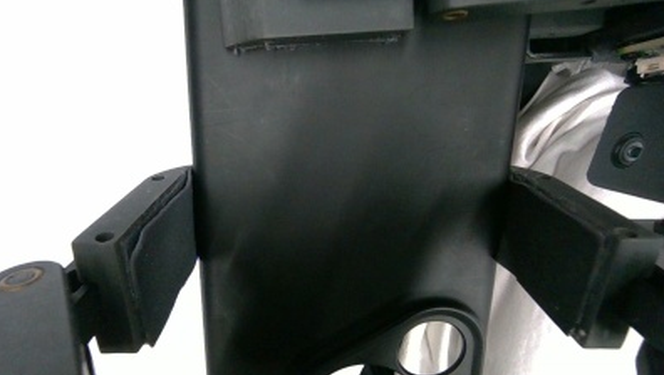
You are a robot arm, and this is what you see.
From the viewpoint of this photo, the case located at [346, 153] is 0.082 m away.
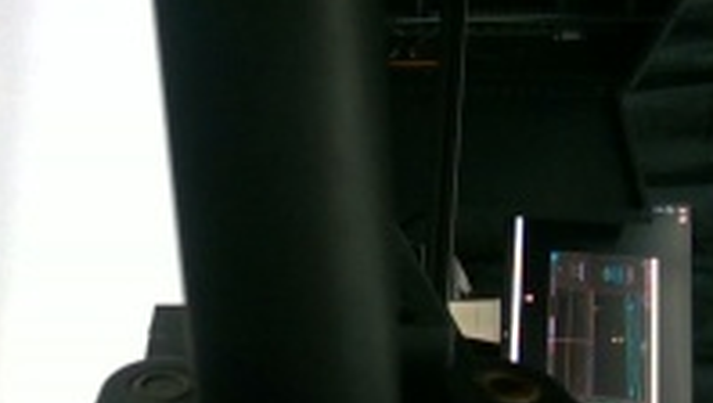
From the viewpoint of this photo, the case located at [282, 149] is 0.045 m away.
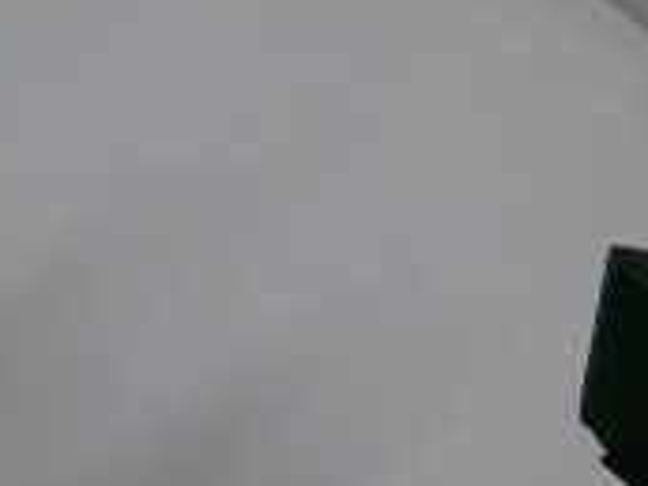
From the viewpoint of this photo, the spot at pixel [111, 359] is 0.203 m away.
